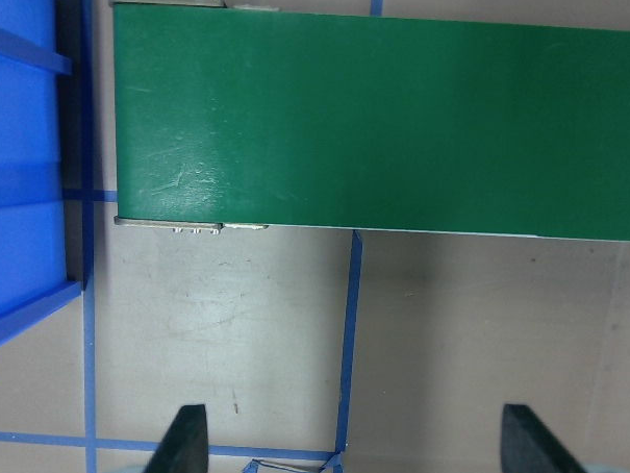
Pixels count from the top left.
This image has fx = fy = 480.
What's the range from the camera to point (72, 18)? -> About 40.4 cm from the camera.
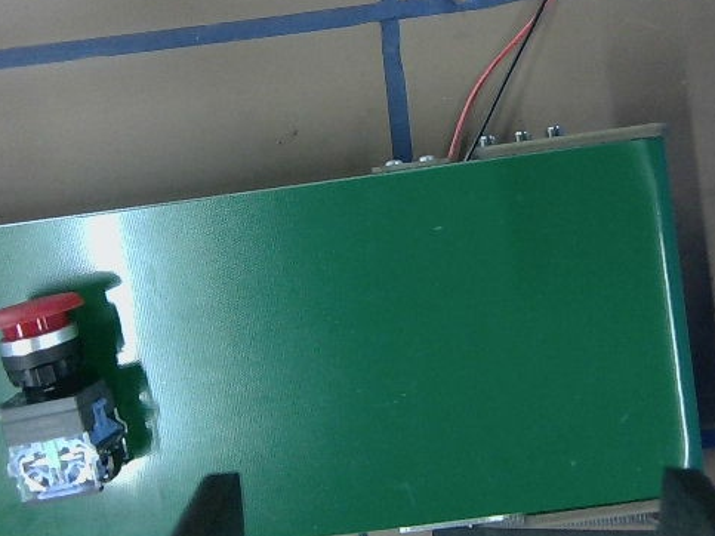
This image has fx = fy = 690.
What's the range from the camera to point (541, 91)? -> About 34.4 cm from the camera.
